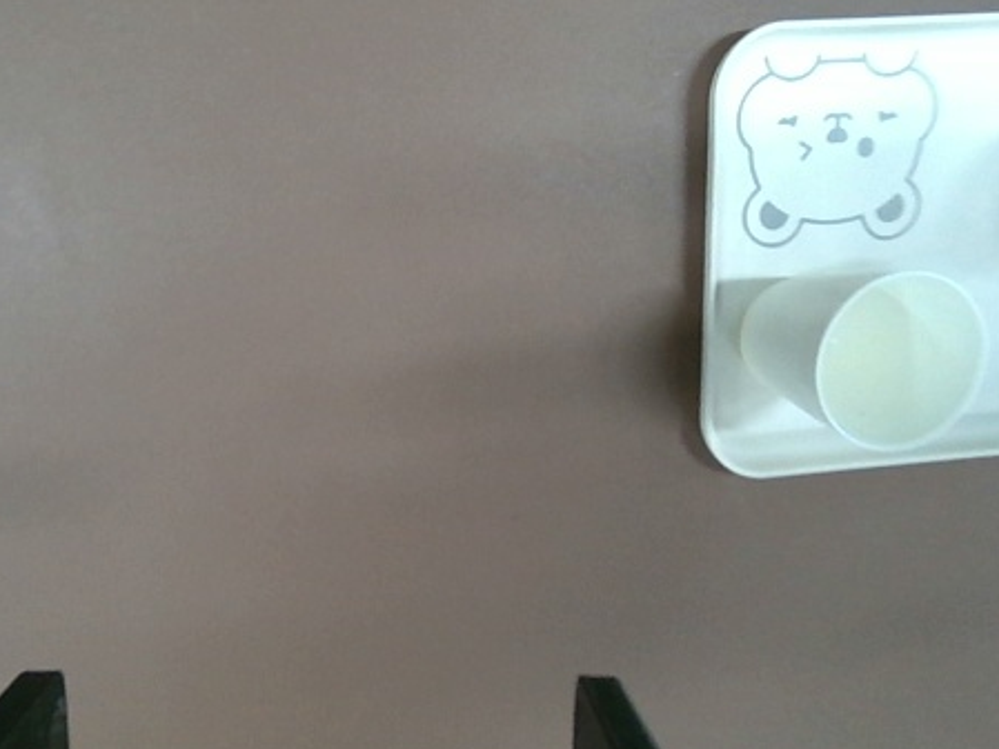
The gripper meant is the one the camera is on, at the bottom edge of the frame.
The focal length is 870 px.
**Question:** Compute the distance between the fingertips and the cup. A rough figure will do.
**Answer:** The cup is 33cm away.

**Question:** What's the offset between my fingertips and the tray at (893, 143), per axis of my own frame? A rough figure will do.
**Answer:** 27cm right, 16cm up and 27cm forward, relative to the hand.

